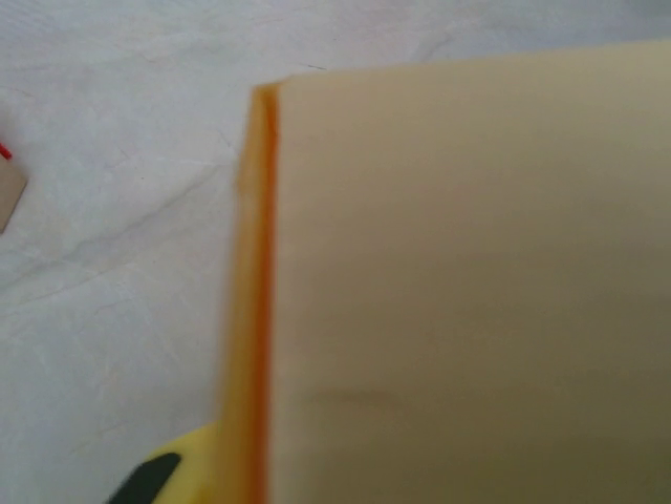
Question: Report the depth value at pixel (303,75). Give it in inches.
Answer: About 7.9 in.

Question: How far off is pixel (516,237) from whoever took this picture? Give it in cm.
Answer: About 14.4 cm.

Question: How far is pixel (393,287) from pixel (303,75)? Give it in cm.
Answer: About 12.3 cm.

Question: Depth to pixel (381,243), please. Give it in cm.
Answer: About 14.6 cm.

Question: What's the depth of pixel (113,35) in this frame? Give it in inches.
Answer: About 9.4 in.

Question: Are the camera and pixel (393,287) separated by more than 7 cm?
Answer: Yes.

